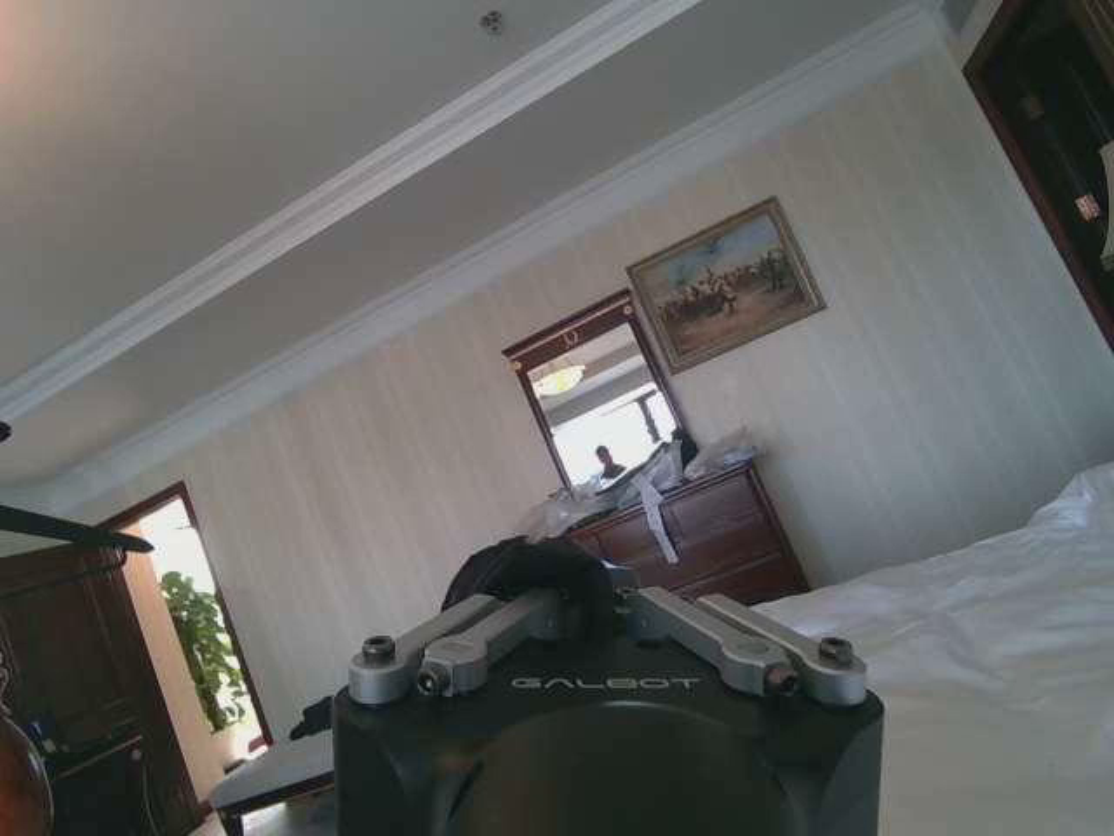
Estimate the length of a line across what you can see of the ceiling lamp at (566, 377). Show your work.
Physical span ≈ 27.6 cm
Edges: (537, 393), (584, 369)
Span in pixels = sqrt((584 - 537)^2 + (393 - 369)^2) = 53 px
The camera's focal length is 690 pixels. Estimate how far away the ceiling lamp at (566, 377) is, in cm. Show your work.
Depth = focal length * physical span / span in pixels = 690 * 27.6 / 53 = 359.3 cm
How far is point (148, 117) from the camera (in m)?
2.14
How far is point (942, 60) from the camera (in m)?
3.10
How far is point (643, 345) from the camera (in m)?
3.47
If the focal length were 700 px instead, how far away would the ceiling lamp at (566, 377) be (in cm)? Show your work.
Depth = focal length * physical span / span in pixels = 700 * 27.6 / 53 = 364.5 cm
